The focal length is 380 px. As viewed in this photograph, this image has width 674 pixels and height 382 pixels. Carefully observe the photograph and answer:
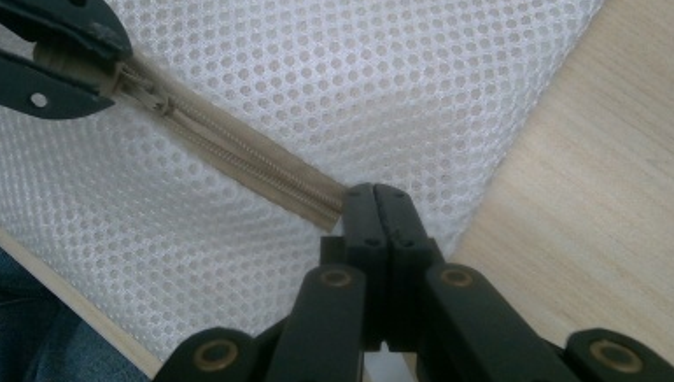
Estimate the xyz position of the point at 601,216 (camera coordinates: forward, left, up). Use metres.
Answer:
(0.110, -0.077, -0.007)

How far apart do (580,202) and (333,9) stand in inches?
3.67

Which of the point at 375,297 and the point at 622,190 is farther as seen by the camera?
the point at 622,190

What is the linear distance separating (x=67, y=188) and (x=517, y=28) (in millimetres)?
145

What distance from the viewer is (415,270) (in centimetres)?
6.7

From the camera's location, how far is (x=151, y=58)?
0.12 metres

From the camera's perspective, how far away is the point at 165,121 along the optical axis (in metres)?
0.11

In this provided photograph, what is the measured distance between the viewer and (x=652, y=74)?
10.8cm

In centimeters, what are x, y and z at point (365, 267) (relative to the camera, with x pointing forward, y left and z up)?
(6.7, -0.5, -1.3)

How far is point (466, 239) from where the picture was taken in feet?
0.37

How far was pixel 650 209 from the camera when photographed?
0.356 ft

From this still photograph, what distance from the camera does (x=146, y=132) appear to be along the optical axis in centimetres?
11.2

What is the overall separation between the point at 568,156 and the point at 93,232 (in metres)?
0.15

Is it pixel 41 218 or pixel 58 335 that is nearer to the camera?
pixel 41 218

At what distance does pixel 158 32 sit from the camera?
11.8cm

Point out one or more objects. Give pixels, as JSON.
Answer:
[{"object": "mesh bag", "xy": [361, 67]}]

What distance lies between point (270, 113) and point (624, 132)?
103mm

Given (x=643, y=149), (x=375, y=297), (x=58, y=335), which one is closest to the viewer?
(x=375, y=297)
